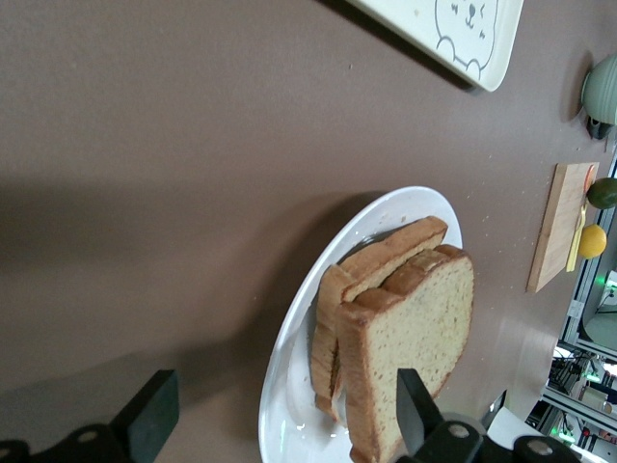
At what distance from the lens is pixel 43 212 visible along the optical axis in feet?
0.410

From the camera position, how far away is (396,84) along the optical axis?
0.250 meters

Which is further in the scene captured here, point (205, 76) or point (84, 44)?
point (205, 76)

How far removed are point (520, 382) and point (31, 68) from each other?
1.061m

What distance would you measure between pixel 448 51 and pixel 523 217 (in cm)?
37.0

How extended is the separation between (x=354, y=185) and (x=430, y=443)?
0.556ft

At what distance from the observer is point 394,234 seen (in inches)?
9.49

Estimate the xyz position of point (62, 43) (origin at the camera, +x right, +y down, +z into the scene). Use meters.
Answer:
(-0.079, -0.061, 0.118)

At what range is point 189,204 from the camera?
0.163 meters

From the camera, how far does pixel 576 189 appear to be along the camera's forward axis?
734 mm

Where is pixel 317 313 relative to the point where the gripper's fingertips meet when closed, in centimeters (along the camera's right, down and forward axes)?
(1.4, -1.8, 5.0)

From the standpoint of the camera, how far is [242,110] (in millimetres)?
171

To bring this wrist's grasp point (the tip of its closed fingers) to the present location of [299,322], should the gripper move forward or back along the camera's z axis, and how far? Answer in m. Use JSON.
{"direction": "forward", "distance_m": 0.040}

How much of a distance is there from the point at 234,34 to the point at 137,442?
6.24 inches

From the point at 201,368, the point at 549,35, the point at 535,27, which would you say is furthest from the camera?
the point at 549,35

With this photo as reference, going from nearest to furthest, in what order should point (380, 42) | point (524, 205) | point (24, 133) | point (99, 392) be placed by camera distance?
point (24, 133)
point (99, 392)
point (380, 42)
point (524, 205)

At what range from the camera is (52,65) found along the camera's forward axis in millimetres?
117

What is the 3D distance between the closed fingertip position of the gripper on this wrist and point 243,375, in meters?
0.059

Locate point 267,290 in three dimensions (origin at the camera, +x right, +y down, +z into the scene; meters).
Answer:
(-0.025, 0.031, 0.210)

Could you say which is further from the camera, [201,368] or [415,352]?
[415,352]

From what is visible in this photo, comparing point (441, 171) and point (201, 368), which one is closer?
point (201, 368)

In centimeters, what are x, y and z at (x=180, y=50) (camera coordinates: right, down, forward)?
(-5.1, -7.2, 14.4)

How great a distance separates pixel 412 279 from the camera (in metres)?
0.223

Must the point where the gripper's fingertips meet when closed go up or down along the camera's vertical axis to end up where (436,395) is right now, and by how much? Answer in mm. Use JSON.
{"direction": "down", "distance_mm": 56}

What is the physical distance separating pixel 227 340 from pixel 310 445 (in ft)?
0.389

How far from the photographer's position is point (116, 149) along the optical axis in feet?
0.447

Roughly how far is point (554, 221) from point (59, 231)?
2.445 ft
